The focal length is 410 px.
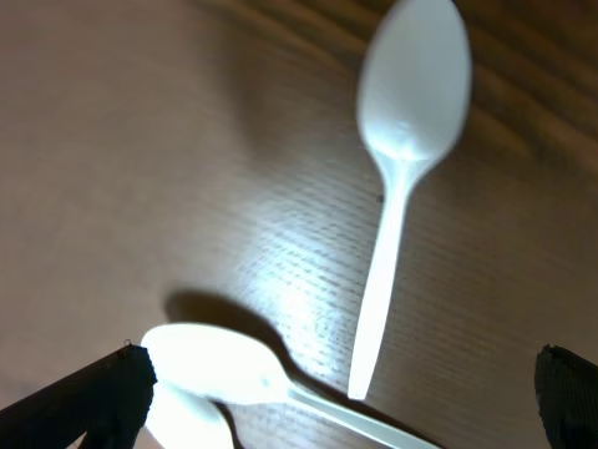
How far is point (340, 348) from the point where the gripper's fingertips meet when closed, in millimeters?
91

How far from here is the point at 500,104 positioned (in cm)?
14.1

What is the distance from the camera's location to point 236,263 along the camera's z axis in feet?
0.572

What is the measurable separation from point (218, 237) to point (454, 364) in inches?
4.70

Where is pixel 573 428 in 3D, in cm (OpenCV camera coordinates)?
(5.6, 4.2, 7.7)

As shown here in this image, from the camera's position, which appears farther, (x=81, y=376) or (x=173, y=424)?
(x=173, y=424)

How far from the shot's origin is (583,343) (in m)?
0.167

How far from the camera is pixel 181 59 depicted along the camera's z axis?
150mm

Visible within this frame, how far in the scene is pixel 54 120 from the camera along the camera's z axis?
0.537 ft

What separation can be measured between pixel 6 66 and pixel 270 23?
0.327ft

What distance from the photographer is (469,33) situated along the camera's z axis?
13.5 centimetres

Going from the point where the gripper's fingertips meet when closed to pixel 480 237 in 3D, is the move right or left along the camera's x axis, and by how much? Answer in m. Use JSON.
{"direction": "right", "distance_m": 0.065}

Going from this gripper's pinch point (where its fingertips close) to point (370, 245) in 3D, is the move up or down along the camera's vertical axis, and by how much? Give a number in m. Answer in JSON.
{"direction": "up", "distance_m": 0.025}

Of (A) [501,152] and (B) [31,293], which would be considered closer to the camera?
(A) [501,152]

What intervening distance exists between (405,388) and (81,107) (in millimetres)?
181

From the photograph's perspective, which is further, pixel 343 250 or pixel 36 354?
pixel 36 354

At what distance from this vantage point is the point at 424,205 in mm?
156

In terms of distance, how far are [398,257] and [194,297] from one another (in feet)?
0.295

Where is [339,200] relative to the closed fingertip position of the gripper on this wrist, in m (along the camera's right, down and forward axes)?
(0.008, -0.043, 0.065)

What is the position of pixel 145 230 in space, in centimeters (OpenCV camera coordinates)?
(-6.3, 0.2, 17.4)

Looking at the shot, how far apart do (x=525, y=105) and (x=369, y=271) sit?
87 millimetres

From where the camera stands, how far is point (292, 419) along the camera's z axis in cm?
19.9

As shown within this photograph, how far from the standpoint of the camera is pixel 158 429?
0.676ft

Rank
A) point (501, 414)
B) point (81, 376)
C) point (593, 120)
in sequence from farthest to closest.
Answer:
point (501, 414) → point (593, 120) → point (81, 376)

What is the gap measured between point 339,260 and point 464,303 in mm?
57

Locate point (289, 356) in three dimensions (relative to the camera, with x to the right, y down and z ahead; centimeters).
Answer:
(-0.4, 6.0, 18.7)

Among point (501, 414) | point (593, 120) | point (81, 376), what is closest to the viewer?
point (81, 376)
